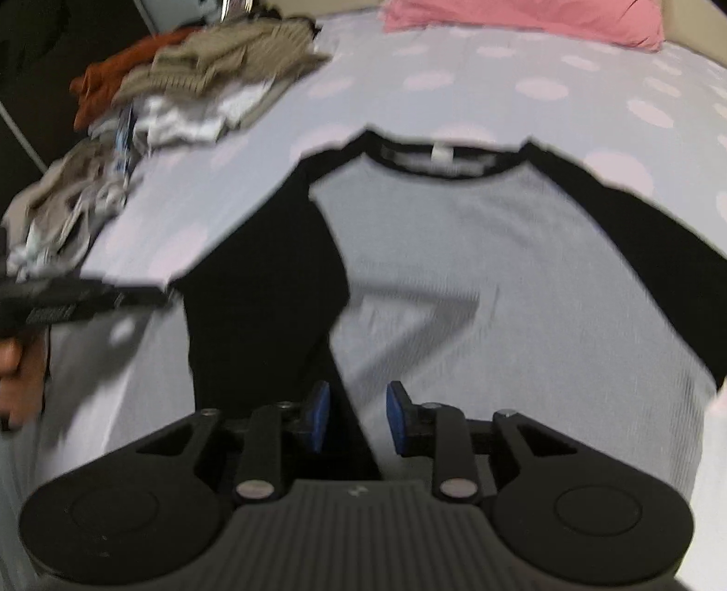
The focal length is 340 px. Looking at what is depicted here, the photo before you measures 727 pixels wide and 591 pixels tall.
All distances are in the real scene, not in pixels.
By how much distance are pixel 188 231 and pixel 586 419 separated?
14.48 inches

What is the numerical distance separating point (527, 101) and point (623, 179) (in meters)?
0.161

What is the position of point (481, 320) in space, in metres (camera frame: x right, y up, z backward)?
(0.067, -0.014, -0.188)

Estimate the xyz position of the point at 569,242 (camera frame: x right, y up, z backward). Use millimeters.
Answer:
(135, 35, -198)

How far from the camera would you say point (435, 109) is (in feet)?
1.131

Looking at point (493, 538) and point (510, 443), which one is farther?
point (510, 443)

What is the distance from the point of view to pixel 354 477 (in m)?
0.155

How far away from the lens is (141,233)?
357mm

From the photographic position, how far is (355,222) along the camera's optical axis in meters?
0.259

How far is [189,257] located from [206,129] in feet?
0.880

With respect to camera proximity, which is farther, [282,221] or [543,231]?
[282,221]

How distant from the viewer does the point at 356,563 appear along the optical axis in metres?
0.038

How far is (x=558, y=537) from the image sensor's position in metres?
0.038

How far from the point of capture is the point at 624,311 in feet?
0.530

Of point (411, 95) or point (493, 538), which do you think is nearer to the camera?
point (493, 538)

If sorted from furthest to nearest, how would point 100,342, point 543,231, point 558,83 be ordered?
point 558,83, point 100,342, point 543,231

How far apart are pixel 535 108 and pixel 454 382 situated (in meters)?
0.319

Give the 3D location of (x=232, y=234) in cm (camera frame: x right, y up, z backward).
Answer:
(-11.4, 5.4, -28.8)

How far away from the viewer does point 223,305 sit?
0.240 meters

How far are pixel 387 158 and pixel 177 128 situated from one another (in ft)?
1.223

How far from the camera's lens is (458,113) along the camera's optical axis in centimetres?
32.9

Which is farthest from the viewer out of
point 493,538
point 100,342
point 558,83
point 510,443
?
point 558,83

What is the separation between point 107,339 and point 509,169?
38.9 cm
